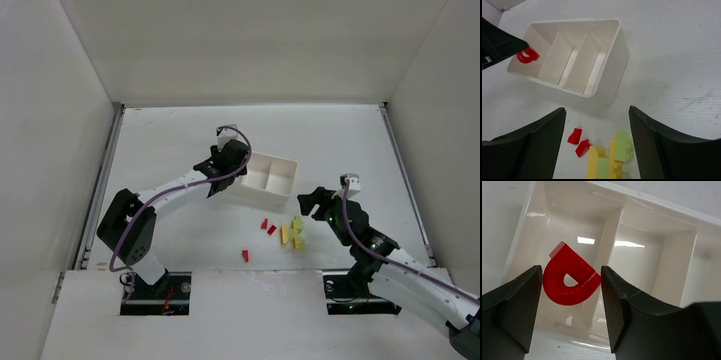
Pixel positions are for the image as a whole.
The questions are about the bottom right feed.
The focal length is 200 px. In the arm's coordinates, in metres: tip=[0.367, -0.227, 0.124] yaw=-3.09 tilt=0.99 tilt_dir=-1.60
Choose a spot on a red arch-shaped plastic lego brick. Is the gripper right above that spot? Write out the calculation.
Red arch-shaped plastic lego brick: at (571, 297)
Going straight down, the gripper lands at: (572, 269)
Gap right in the image ~ -0.001 m
Gap up in the image ~ -0.023 m
Image right, in the arm's axes = (cos(yaw), sin(yaw)) = (cos(-3.09), sin(-3.09)) = (-0.999, -0.052)
Image up, in the arm's axes = (-sin(yaw), cos(yaw)) = (0.052, -0.999)
Move = gap right * image right + gap up * image up = -0.001 * (-0.999, -0.052) + (-0.023) * (0.052, -0.999) = (0.000, 0.023) m
Target = tip + move = (0.367, -0.227) + (0.000, 0.023) = (0.367, -0.204) m
Distance to move = sqrt(0.000**2 + 0.023**2) = 0.023 m
Lined up (within 0.02 m)? 0.023 >= 0.02, so no
